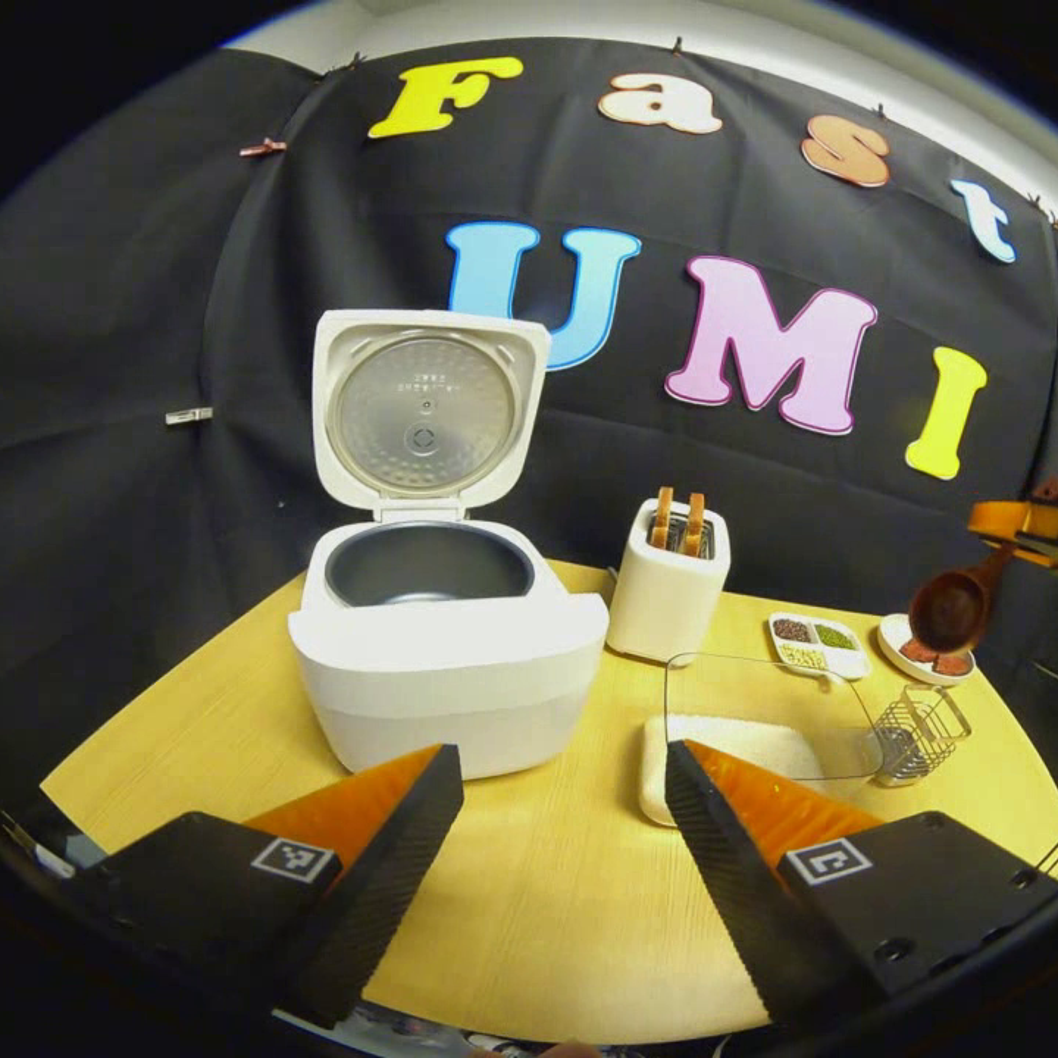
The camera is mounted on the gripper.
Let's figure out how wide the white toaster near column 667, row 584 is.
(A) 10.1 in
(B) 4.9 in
(B) 4.9 in
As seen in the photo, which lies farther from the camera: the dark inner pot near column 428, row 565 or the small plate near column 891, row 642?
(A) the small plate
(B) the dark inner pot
(A) the small plate
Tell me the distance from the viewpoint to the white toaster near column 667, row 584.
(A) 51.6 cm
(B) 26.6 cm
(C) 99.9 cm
(A) 51.6 cm
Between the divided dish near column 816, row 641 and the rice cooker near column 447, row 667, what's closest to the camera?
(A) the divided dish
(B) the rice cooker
(B) the rice cooker
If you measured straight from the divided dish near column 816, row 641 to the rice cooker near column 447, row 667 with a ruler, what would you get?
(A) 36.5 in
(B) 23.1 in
(B) 23.1 in
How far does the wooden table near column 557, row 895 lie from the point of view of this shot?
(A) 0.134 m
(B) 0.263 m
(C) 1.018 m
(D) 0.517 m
(B) 0.263 m
